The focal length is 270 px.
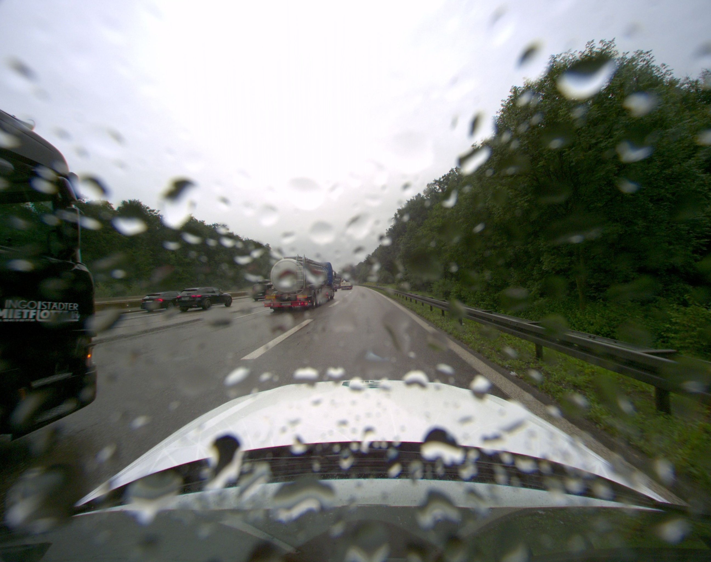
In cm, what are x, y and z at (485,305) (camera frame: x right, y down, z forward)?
(812, 165, 1724)

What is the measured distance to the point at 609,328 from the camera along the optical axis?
30.1ft

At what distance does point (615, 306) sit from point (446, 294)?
689 inches

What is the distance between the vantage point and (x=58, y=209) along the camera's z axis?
2.48 metres

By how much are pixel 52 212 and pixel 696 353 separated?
12.2 metres

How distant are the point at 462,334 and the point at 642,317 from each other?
7.21 m

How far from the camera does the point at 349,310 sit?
1445 centimetres

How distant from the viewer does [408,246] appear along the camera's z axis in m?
49.8

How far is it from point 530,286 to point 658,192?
5.56 metres

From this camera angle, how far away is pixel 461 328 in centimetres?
770

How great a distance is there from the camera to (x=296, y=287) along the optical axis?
49.1ft

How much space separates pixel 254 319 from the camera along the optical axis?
468 inches

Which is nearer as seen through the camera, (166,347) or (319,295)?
(166,347)

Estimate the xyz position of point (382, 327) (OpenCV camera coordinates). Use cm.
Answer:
(73, 157, 878)

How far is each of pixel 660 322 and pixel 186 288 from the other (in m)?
22.8

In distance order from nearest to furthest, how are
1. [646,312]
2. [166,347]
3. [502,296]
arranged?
[166,347] → [646,312] → [502,296]

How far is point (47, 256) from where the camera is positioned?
2539mm

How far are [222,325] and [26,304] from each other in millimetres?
8517

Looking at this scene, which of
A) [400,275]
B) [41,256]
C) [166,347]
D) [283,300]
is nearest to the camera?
[41,256]

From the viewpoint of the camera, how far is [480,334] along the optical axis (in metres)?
6.68

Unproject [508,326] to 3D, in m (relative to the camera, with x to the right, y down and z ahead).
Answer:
(2.87, 0.90, 5.18)

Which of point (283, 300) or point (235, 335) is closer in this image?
point (235, 335)
